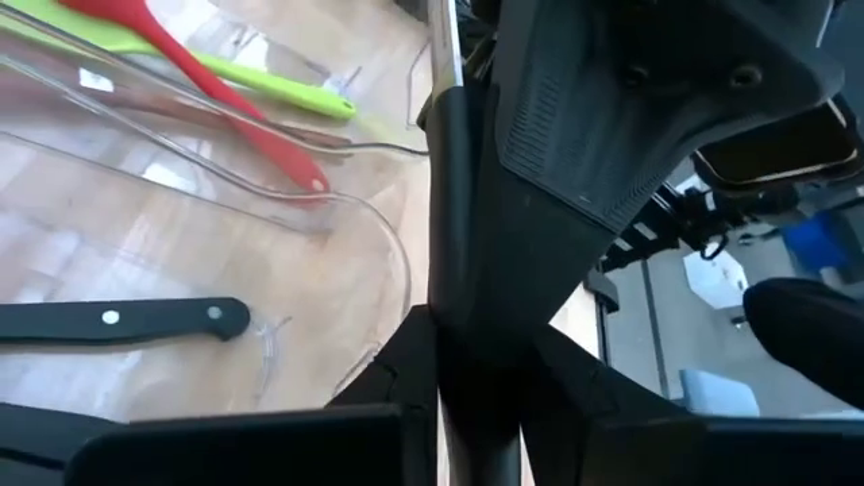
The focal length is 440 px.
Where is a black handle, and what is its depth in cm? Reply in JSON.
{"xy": [118, 321], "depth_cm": 18.1}
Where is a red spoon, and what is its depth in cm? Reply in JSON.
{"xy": [265, 142], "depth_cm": 26.8}
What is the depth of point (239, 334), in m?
0.22
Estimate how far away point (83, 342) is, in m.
0.18
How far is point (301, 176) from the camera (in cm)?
27.8
